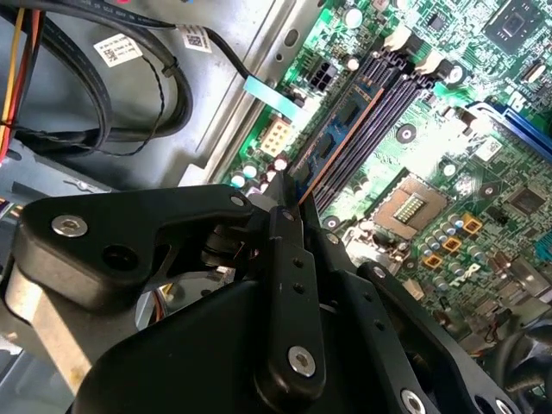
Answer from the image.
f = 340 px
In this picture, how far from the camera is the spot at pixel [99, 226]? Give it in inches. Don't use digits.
three inches
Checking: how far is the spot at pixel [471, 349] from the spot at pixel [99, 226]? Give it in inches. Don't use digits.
eleven inches
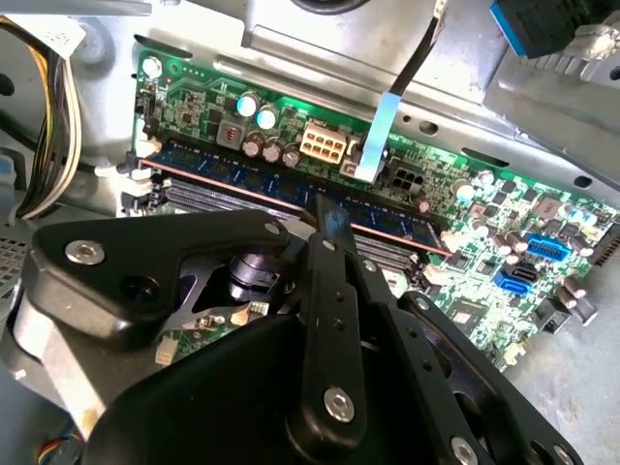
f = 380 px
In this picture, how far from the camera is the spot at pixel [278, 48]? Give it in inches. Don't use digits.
seven inches
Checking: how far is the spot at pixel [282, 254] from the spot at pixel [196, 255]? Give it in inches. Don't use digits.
one inch
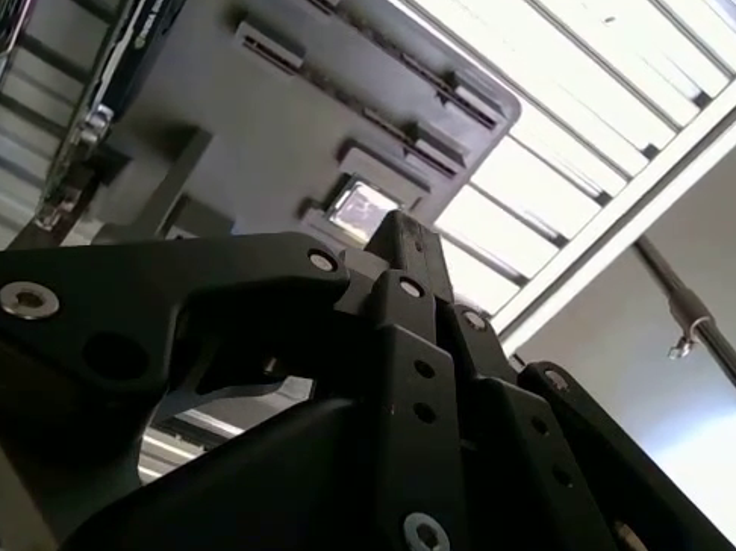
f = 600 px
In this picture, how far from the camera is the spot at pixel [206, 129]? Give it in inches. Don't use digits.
fourteen inches
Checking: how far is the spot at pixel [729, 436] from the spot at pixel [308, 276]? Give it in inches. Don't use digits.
sixty-one inches
